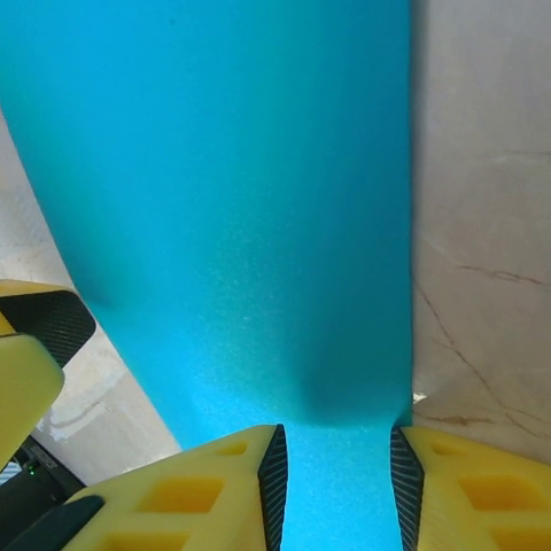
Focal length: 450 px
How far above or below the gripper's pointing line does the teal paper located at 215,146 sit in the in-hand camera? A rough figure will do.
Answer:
Up 6 cm.
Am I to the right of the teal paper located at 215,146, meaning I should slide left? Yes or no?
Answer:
Yes.
